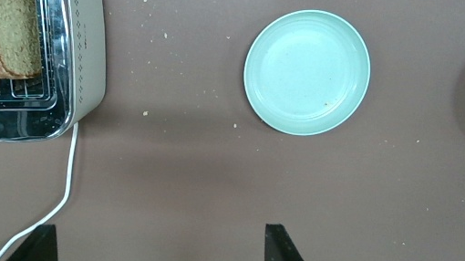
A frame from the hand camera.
Which way should the blue plate located at 307,61 slide to get farther from the centre of the photo, left or right? Format: JSON
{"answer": "right"}
Reading the photo left to right like a line of English text, do you come to the blue plate located at 307,61 after or before the photo's centre? Format: JSON
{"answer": "after"}
